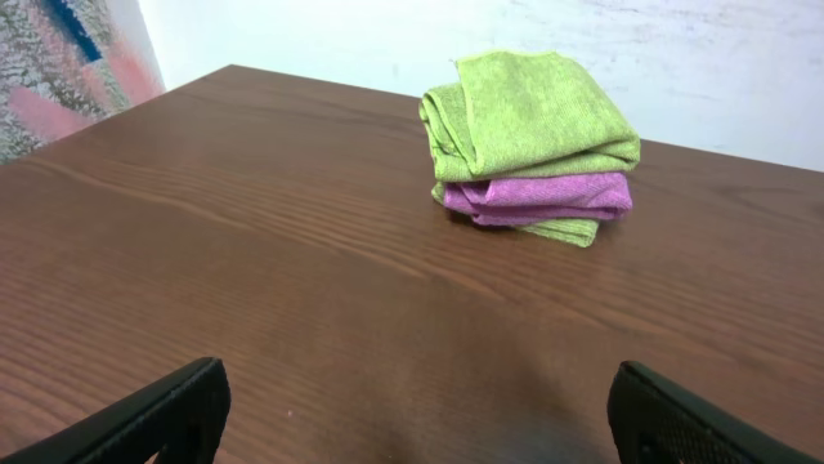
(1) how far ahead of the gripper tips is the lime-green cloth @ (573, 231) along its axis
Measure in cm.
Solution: The lime-green cloth @ (573, 231): 25.4 cm.
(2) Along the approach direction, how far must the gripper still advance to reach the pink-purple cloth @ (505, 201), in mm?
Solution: About 230 mm.
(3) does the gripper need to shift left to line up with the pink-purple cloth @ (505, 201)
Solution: No
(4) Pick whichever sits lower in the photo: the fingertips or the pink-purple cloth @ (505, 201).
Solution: The fingertips are lower in the photo.
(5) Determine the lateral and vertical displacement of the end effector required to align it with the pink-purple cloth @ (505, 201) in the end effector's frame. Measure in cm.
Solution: You'd move 7.0 cm right and 4.8 cm down.
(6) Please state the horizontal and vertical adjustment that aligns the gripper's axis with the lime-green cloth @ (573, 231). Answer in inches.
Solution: Go 5.4 in right and 3.4 in down.
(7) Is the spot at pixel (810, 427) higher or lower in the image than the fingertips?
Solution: The spot at pixel (810, 427) is lower in the image.
